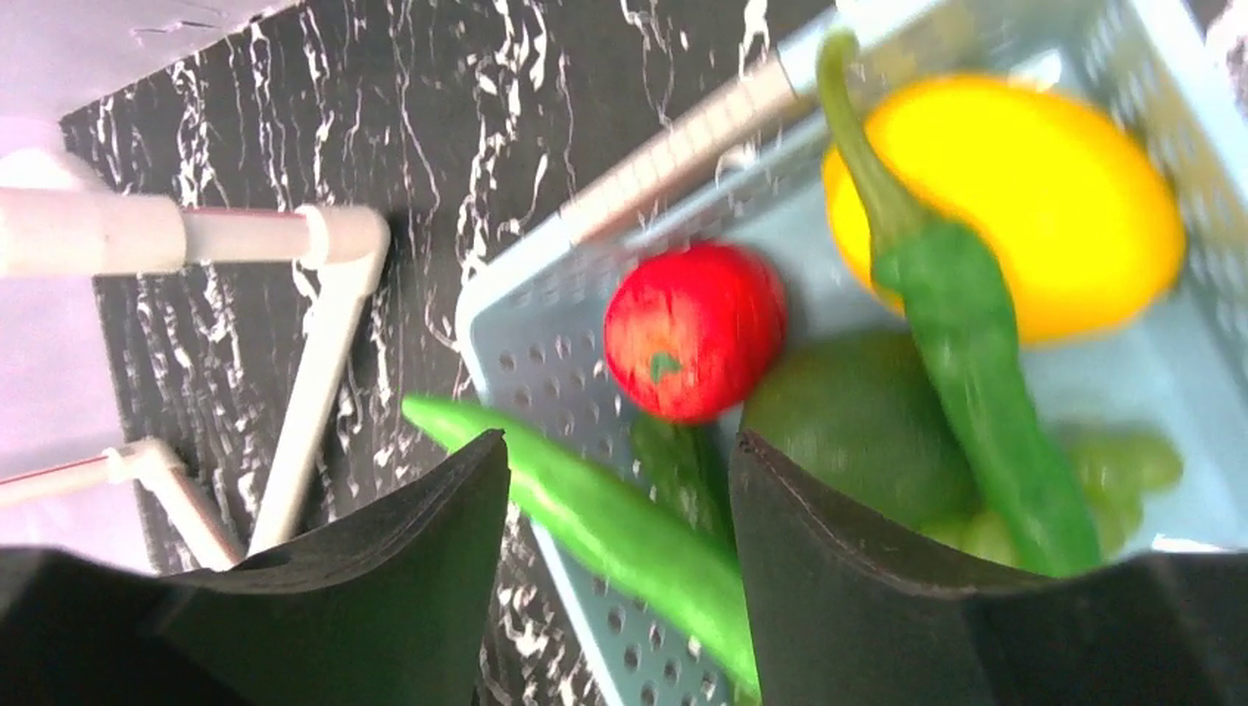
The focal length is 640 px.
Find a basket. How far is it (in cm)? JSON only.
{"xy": [1116, 50], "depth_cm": 14.7}
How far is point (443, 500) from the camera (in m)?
0.10
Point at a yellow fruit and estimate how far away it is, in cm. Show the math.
Position in the image: (1007, 153)
Opposite edges: (951, 76), (1135, 313)
Apparent size = √((1135 - 951)² + (313 - 76)²) = 300 px
True size ≈ 7.5 cm
Depth = focal length × true size / apparent size = 640 × 7.5 / 300 = 16.0 cm
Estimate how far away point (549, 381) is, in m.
0.25
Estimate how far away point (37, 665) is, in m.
0.03
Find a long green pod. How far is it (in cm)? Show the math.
Position in the image: (626, 537)
Opposite edges: (573, 555), (628, 484)
Apparent size = √((628 - 573)² + (555 - 484)²) = 90 px
True size ≈ 2.9 cm
Depth = focal length × true size / apparent size = 640 × 2.9 / 90 = 20.6 cm
